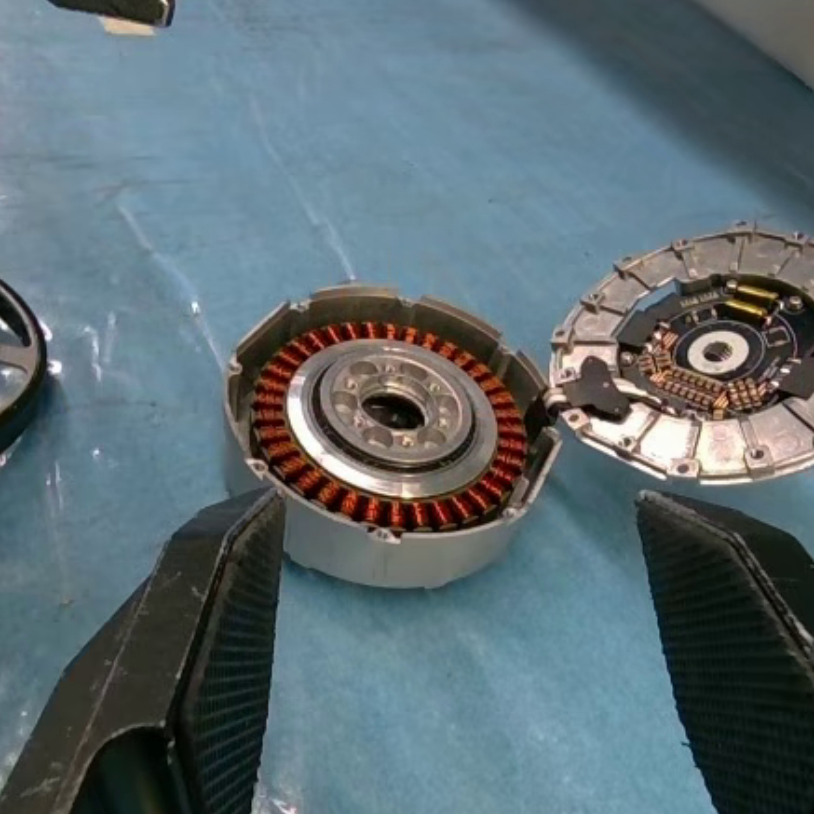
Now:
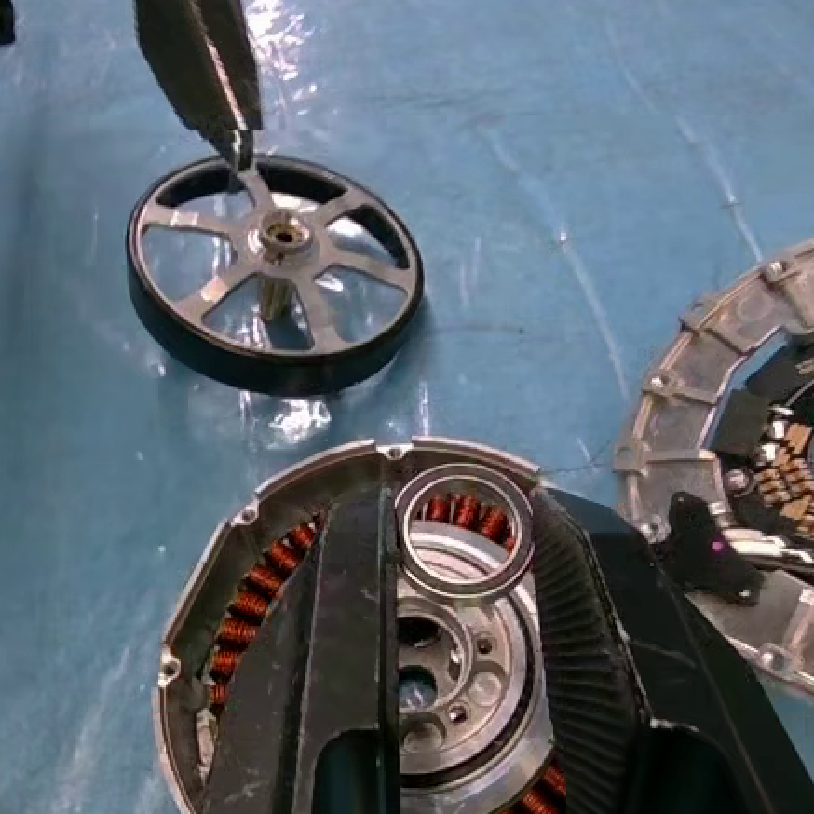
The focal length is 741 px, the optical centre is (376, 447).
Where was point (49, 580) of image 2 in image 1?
out of view
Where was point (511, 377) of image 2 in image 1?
[145, 450]
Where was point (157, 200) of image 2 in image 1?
out of view
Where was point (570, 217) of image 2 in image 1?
[204, 292]
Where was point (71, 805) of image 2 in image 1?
out of view
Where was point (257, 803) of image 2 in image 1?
on the gripper
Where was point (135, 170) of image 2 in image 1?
out of view
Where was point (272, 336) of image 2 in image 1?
out of view
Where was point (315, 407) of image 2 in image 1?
out of view
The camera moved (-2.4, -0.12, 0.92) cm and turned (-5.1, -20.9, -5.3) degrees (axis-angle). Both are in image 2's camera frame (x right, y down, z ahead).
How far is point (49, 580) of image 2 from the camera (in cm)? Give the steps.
Same point in image 1: out of view, so can't triangulate
Estimated depth ≈ 17.7 cm
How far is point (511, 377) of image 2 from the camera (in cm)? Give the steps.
Same point in image 1: (145, 450)
Lens distortion: small
Without the rotation = (145, 450) rotated by (5.1, 20.9, 5.3) degrees = (426, 376)
Shift in x = 426 - 511 = -85 px
Pixels from centre = 426 - 376 = 50 px
Depth = (focal length · move right - pixels from centre · move ahead) / shift = (741 · (-2.4) - 50 · 0.92) / (-85) = (-1778.4 - 46) / (-85) = -1824.4 / (-85) = 21.5 cm
